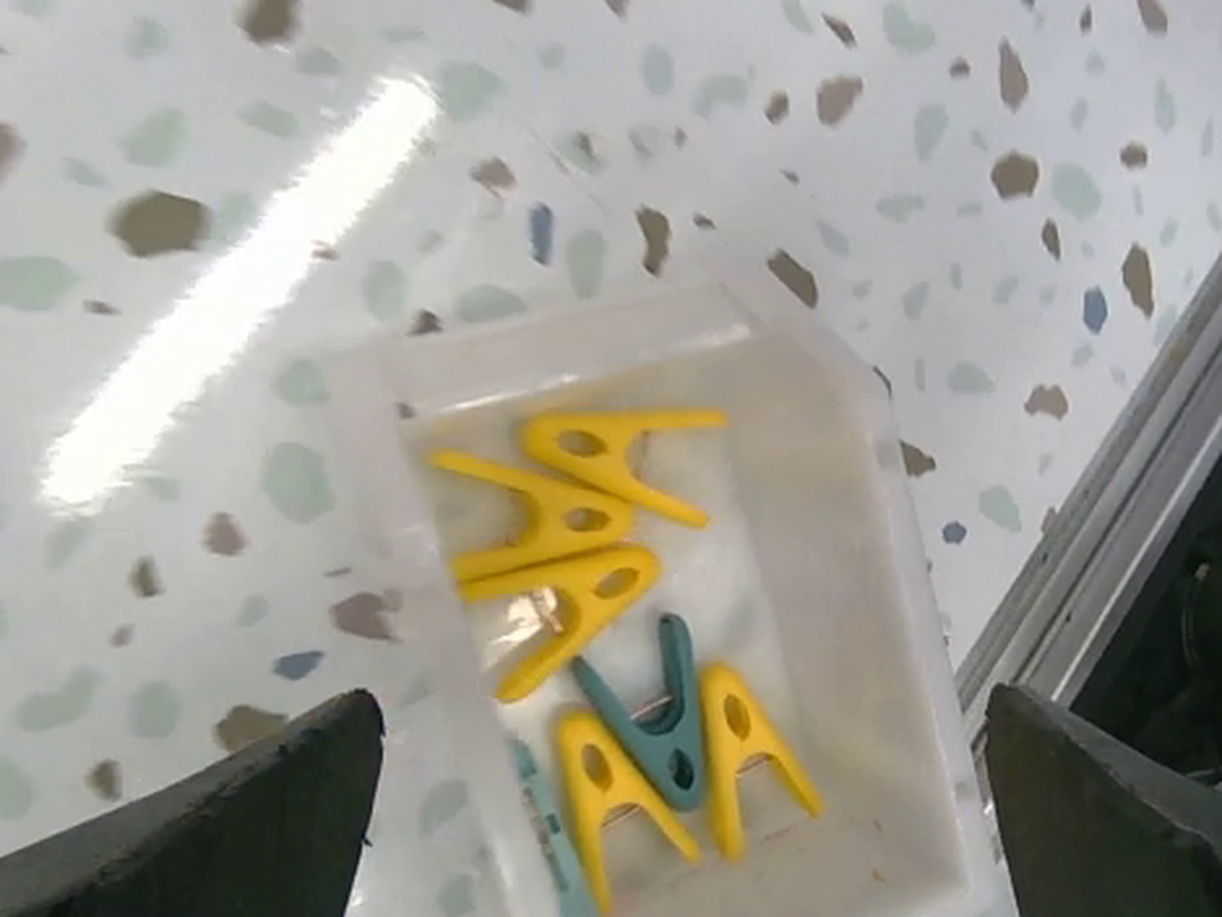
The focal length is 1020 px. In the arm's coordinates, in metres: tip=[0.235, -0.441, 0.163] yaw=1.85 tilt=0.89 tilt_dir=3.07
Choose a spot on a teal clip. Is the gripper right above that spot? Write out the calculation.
Teal clip: pixel (665, 741)
Where the gripper would land: (496, 613)
Error right in the image ≈ 0.045 m
Error up in the image ≈ -0.038 m
Image right, in the arm's axes = (cos(yaw), sin(yaw)) = (cos(1.85), sin(1.85)) = (-0.276, 0.961)
Image up, in the arm's axes = (-sin(yaw), cos(yaw)) = (-0.961, -0.276)
Move = error right * image right + error up * image up = 0.045 * (-0.276, 0.961) + (-0.038) * (-0.961, -0.276) = (0.024, 0.054) m
New position = tip + move = (0.235, -0.441) + (0.024, 0.054) = (0.259, -0.387) m
Length of the move = sqrt(0.024^2 + 0.054^2) = 0.059 m
Lined up (within 0.02 m)? 0.059 >= 0.02, so no
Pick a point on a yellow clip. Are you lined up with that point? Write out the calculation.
Yellow clip: pixel (584, 446)
Where the gripper would land: (496, 613)
Error right in the image ≈ 0.023 m
Error up in the image ≈ 0.047 m
Image right, in the arm's axes = (cos(yaw), sin(yaw)) = (cos(1.85), sin(1.85)) = (-0.276, 0.961)
Image up, in the arm's axes = (-sin(yaw), cos(yaw)) = (-0.961, -0.276)
Move = error right * image right + error up * image up = 0.023 * (-0.276, 0.961) + 0.047 * (-0.961, -0.276) = (-0.052, 0.009) m
New position = tip + move = (0.235, -0.441) + (-0.052, 0.009) = (0.183, -0.432) m
Length of the move = sqrt((-0.052)^2 + 0.009^2) = 0.053 m
Lined up (within 0.02 m)? 0.053 >= 0.02, so no
